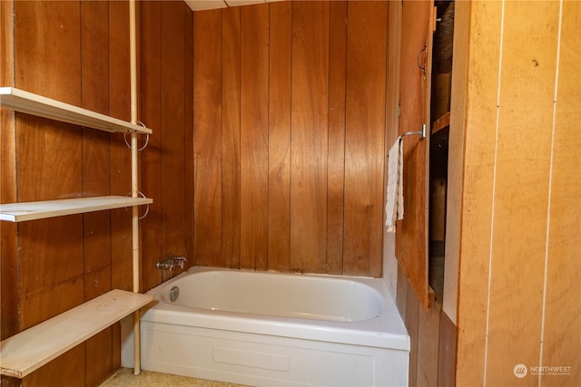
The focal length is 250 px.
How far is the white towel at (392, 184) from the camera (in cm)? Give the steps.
Endpoints: (397, 138), (393, 232)
Real span ≈ 35.4 cm
Apparent span = √((397 - 393)² + (232 - 138)²) = 94 px
Depth = focal length × real span / apparent span = 250 × 35.4 / 94 = 94.1 cm
